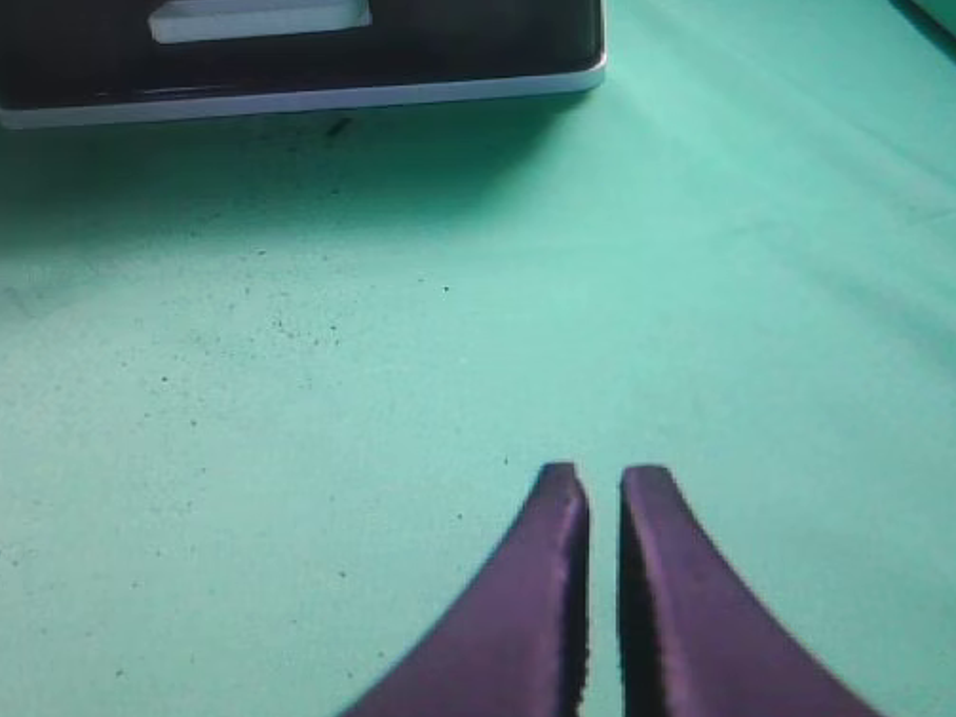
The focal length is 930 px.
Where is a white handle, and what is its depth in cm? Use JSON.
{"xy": [331, 8], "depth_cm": 39.0}
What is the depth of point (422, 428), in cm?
29.7
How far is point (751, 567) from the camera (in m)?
0.250
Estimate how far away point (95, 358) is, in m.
0.335
